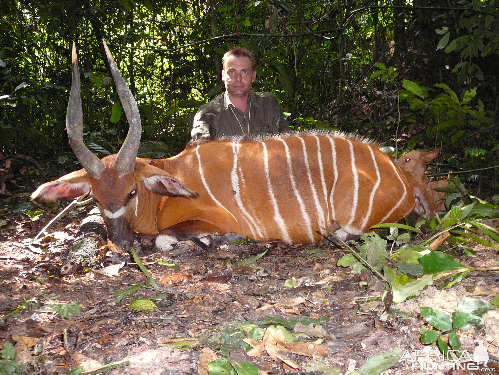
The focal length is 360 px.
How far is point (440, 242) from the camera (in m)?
2.48
